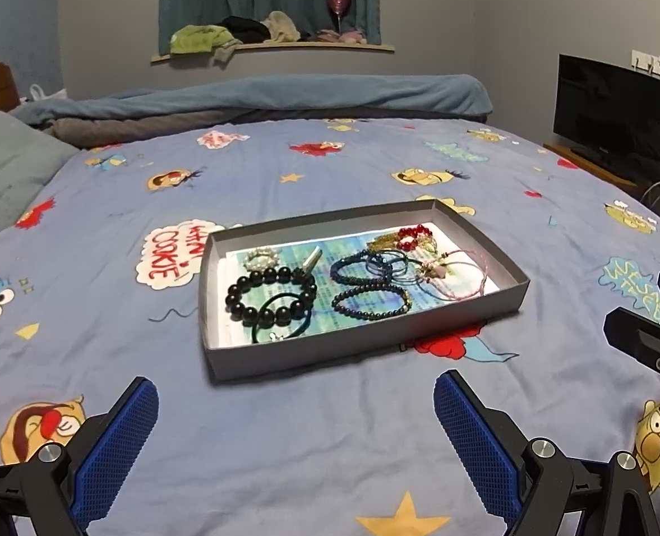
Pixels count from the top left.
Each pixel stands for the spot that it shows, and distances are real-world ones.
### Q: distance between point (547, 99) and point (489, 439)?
Approximately 210.4 centimetres

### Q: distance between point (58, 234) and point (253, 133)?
Approximately 64.4 centimetres

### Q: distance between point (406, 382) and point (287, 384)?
Approximately 8.9 centimetres

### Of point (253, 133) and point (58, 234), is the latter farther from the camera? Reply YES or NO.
NO

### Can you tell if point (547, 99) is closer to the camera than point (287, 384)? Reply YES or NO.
NO

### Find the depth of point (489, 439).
Approximately 7.4 centimetres

